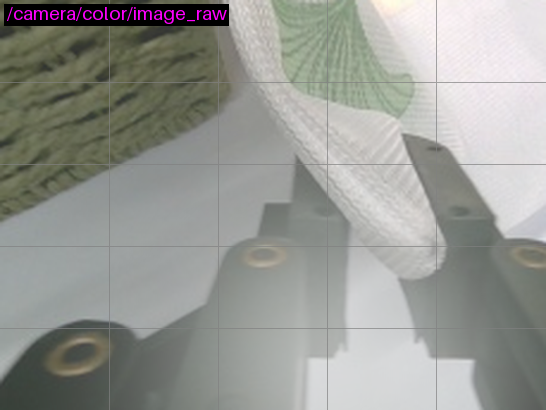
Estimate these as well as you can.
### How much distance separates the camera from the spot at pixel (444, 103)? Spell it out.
Fifteen centimetres

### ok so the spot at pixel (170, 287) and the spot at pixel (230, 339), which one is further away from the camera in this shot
The spot at pixel (170, 287)

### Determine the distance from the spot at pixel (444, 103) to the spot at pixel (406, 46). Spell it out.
Two centimetres

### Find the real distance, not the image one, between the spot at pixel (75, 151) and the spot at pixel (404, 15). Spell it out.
Ten centimetres

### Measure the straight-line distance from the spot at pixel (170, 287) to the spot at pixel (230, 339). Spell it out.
Nine centimetres

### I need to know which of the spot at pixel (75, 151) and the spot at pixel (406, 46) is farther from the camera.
The spot at pixel (406, 46)

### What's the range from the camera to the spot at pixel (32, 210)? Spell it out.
Fifteen centimetres

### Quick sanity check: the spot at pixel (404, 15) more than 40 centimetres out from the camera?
No

